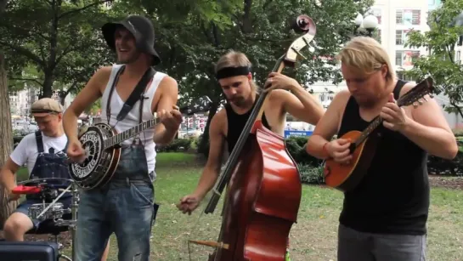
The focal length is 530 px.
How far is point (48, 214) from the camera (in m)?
4.04
